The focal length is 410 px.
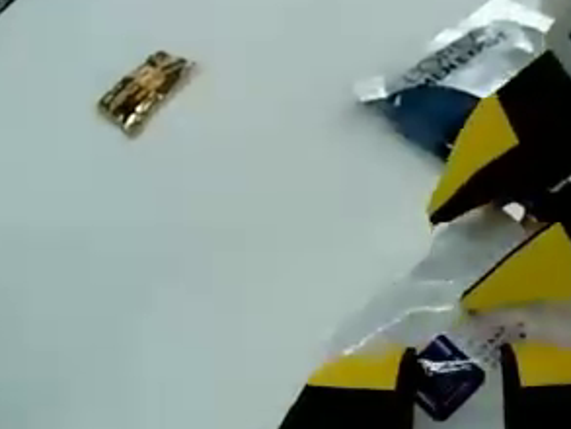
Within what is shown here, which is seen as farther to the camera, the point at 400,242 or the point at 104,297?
the point at 104,297

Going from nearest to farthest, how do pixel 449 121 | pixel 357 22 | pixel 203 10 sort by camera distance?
1. pixel 449 121
2. pixel 357 22
3. pixel 203 10

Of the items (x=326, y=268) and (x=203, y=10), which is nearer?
(x=326, y=268)

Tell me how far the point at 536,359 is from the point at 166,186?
0.174 meters

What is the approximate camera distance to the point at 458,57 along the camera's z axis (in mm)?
182

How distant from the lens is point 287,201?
0.563 feet

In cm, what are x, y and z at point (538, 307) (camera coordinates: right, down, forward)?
(8.1, 3.3, 11.6)

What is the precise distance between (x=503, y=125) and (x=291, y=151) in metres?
0.102

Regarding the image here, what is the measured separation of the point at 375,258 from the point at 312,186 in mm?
43

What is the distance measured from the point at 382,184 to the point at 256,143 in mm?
67

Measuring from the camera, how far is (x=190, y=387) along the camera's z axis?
0.145 metres

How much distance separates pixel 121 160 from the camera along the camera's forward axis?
224 mm

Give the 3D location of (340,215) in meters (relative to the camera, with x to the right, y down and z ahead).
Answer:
(0.021, 0.000, 0.160)

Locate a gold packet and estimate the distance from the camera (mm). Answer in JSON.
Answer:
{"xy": [145, 90], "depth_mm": 252}

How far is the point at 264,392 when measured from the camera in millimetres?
135

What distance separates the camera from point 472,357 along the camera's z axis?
11.6cm

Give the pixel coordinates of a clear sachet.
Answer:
[447,379]

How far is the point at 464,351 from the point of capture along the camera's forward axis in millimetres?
119

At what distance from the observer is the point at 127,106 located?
0.819 feet
